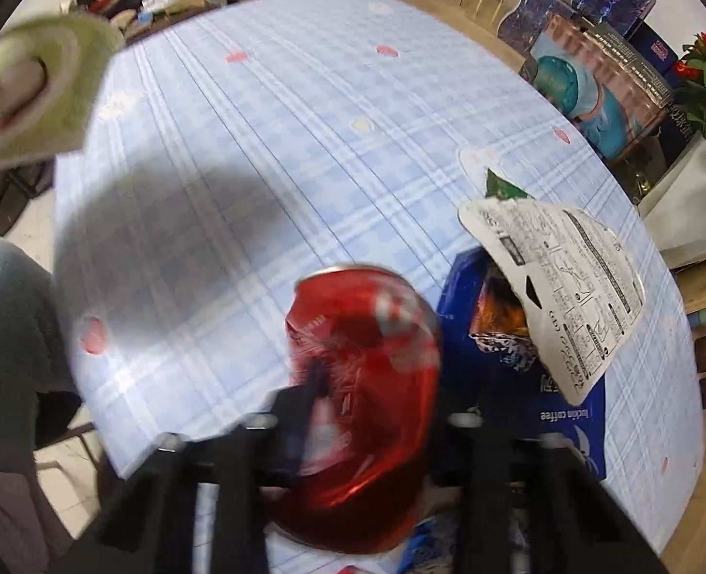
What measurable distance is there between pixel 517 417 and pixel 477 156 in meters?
0.20

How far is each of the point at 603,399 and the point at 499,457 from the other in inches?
6.71

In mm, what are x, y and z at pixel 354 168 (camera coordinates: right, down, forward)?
(0, -82, 196)

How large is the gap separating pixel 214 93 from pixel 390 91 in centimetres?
16.2

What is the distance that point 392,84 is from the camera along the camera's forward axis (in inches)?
9.21

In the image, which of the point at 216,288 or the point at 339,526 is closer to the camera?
the point at 339,526

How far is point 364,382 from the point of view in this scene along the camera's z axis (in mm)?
98

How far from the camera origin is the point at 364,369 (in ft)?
0.33

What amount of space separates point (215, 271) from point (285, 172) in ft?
0.27

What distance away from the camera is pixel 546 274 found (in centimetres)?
12.4

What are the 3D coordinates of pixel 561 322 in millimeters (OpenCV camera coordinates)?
(96, 16, 112)

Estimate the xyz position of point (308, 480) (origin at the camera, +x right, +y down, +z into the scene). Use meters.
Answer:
(-0.014, 0.059, 0.076)

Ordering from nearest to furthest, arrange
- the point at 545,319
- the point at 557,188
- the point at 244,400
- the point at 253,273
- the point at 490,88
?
1. the point at 545,319
2. the point at 244,400
3. the point at 253,273
4. the point at 557,188
5. the point at 490,88

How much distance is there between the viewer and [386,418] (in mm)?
89

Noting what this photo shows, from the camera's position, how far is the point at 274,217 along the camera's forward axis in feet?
0.58

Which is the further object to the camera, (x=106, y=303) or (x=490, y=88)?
(x=490, y=88)

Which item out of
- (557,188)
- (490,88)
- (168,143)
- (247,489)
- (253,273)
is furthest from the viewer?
(490,88)

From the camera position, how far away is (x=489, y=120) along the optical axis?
238 millimetres

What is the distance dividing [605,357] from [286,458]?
0.512ft

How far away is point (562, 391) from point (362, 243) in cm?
13.6

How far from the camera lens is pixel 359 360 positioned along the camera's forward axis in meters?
0.10

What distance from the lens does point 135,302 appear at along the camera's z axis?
15.1cm
